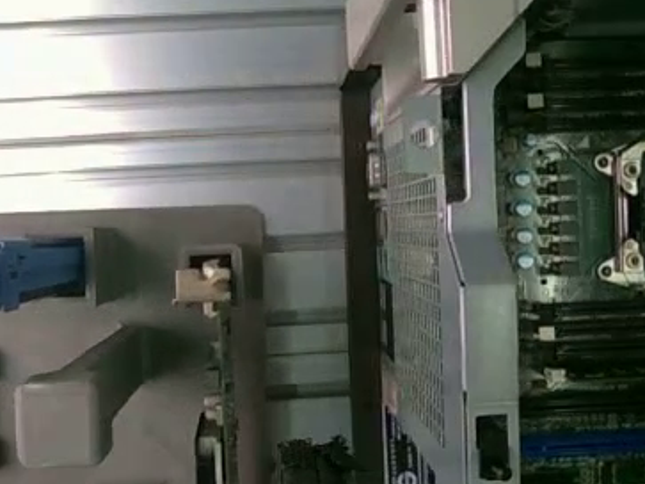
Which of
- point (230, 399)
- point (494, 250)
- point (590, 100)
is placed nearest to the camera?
point (494, 250)

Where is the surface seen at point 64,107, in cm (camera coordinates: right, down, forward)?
(-13.7, -7.1, 36.5)

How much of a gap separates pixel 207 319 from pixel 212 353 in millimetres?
18

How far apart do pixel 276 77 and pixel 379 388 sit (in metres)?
0.17

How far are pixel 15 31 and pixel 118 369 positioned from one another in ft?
0.65

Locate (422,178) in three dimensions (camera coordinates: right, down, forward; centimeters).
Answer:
(3.5, -2.3, 25.5)

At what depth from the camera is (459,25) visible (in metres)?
0.21

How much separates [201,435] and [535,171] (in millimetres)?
210

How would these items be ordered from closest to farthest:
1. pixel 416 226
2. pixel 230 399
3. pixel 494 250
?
pixel 494 250, pixel 416 226, pixel 230 399

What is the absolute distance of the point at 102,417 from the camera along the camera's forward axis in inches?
9.03

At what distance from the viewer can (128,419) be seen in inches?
14.36

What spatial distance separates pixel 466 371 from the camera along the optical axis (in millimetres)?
210

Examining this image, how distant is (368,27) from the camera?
0.857ft

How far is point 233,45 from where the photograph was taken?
1.214ft

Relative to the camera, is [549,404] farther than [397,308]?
Yes

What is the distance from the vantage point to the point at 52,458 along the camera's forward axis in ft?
0.74

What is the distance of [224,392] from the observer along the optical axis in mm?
288

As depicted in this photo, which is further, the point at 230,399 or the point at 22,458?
the point at 230,399

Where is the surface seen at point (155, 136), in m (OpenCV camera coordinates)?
(-0.089, -0.056, 0.369)

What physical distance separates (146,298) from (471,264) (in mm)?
205

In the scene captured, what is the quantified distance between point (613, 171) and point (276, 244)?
17.8cm

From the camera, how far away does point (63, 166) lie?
0.37 m

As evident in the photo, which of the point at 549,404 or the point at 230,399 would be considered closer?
the point at 230,399
